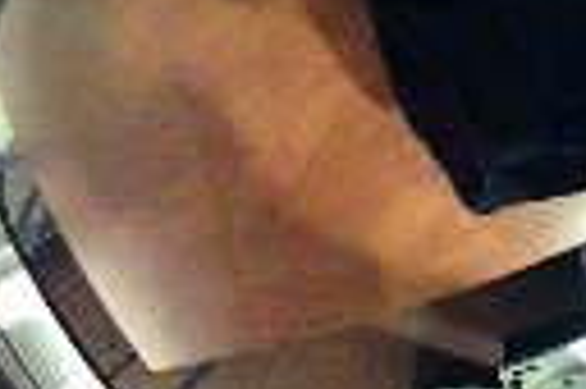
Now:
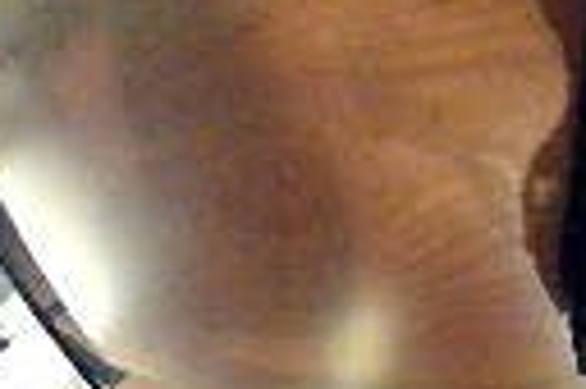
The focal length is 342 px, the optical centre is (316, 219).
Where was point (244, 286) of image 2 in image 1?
[239, 212]
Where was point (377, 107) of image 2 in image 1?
[281, 69]
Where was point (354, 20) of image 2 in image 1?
[262, 34]
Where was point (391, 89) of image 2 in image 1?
[284, 58]
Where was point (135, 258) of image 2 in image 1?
[169, 226]
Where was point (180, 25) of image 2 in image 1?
[186, 60]
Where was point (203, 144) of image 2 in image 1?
[205, 120]
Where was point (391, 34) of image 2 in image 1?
[277, 34]
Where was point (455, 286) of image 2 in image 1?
[352, 156]
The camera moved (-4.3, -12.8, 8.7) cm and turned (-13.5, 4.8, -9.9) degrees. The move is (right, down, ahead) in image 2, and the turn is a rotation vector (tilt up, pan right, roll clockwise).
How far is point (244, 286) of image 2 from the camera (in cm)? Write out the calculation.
Same point in image 1: (239, 212)
Lens distortion: small
Corrected for the turn = (239, 212) rotated by (13.5, -4.8, 9.9) degrees = (214, 112)
Parallax in y = 112 − 286 = -174 px
Pixels from centre = 112 − 219 = -107 px
Depth = (focal length × move down − pixels from centre × move ahead) ÷ parallax = (342 × (-12.8) − (-107) × 8.7) ÷ (-174) = (-4377.6 − (-930.9)) ÷ (-174) = -3446.7 ÷ (-174) = 19.8 cm
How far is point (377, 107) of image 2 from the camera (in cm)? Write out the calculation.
Same point in image 1: (281, 69)
Lens distortion: too large to triangulate
Depth ≈ 11.8 cm
